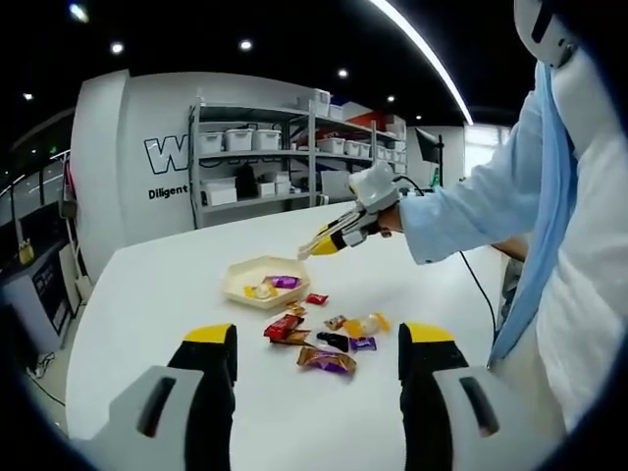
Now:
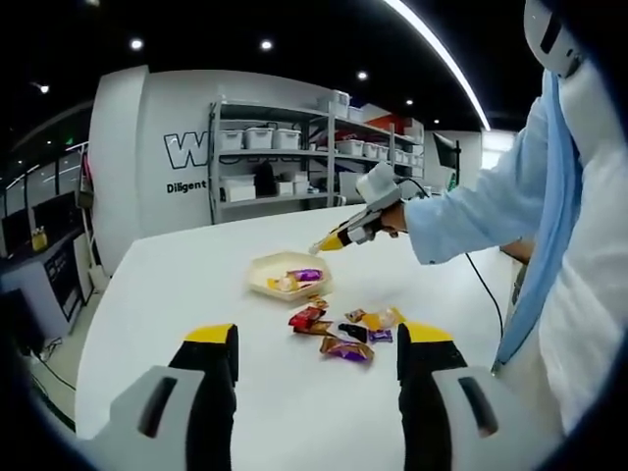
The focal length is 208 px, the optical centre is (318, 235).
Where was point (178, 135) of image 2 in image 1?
[158, 140]
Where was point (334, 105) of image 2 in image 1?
[314, 104]
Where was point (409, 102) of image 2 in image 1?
[391, 99]
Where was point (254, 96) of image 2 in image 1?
[234, 97]
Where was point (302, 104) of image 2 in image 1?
[282, 104]
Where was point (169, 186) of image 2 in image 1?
[150, 192]
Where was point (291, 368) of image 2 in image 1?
[269, 382]
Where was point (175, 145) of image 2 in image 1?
[155, 150]
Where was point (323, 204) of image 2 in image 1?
[305, 204]
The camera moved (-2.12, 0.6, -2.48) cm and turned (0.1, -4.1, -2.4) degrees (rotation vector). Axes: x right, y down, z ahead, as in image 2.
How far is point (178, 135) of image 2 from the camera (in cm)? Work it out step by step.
Match in image 1: (158, 140)
Lens distortion: too large to triangulate
Estimated depth ≈ 196.9 cm
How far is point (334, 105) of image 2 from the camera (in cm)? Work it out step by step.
Match in image 1: (314, 104)
Lens distortion: too large to triangulate
Estimated depth ≈ 257.3 cm
